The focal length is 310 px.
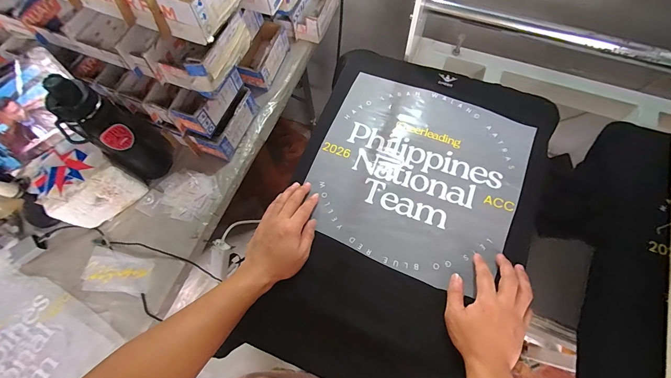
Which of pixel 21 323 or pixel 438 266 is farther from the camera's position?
pixel 21 323

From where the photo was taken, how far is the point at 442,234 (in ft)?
1.64

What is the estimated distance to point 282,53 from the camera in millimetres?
803

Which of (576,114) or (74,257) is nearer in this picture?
(74,257)

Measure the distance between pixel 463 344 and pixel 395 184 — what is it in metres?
0.26

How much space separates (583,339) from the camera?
20.10 inches

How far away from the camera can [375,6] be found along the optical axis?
2.744ft

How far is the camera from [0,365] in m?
0.59

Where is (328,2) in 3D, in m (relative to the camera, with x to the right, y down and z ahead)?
(-0.017, -0.486, 0.804)

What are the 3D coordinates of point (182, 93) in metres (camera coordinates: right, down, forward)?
(-0.305, -0.191, 0.614)

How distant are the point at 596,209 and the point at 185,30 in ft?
2.61

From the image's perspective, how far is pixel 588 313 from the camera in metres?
0.52

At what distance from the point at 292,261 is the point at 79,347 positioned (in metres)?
0.48

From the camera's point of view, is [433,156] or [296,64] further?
[296,64]

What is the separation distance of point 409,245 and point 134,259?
0.56 metres

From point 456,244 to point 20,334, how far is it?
0.84 m

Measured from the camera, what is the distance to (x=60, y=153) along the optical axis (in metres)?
0.63

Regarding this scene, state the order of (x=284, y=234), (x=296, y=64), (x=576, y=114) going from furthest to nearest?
(x=576, y=114), (x=296, y=64), (x=284, y=234)

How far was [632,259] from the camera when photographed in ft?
1.64

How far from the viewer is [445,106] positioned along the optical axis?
1.933 feet

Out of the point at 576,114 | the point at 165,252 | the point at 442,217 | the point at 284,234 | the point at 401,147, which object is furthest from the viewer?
the point at 576,114

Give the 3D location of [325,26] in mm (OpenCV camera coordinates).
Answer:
(-26, -441, 839)

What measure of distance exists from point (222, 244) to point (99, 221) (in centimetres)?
25.7
